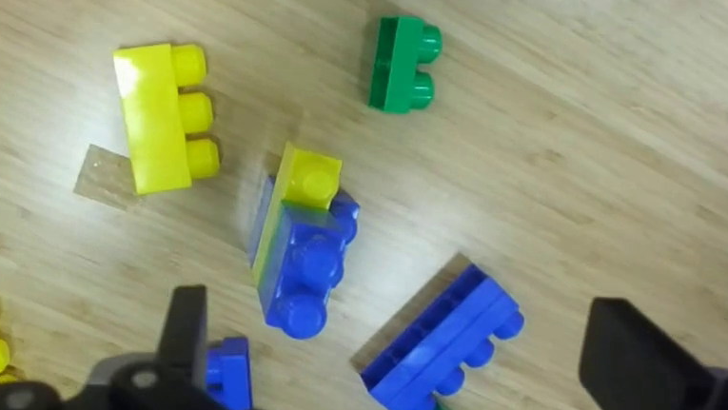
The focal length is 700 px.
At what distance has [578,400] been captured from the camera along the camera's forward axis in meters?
0.61

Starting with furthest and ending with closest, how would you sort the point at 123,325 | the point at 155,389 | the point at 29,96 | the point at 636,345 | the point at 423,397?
the point at 423,397 → the point at 123,325 → the point at 29,96 → the point at 636,345 → the point at 155,389

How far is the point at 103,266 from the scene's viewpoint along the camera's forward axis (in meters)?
0.49

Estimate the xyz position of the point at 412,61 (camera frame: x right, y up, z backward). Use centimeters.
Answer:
(3.1, 9.6, -47.7)

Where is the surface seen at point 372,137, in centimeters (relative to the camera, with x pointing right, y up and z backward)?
(0.5, 4.9, -51.5)

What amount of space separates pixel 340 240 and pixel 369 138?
0.413ft

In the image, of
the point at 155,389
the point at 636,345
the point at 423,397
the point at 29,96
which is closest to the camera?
the point at 155,389

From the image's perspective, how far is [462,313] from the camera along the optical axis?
0.53m

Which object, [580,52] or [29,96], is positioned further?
[580,52]

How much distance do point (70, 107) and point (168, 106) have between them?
73 millimetres

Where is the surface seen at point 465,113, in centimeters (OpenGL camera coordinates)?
(7.2, 6.6, -52.6)

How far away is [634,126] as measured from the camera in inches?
21.97

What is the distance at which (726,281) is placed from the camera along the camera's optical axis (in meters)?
0.61

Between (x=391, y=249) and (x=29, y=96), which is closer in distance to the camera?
(x=29, y=96)

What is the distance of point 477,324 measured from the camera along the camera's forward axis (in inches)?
20.90

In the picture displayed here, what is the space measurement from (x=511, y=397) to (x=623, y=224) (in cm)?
16.6

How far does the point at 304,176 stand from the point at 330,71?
3.82 inches

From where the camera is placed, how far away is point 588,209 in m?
0.57

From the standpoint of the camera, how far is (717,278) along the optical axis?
1.992ft

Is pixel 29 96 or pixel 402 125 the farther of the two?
pixel 402 125

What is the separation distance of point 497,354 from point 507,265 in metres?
0.08

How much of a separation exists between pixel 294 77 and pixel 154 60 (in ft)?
0.33

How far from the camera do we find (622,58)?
54.3 cm
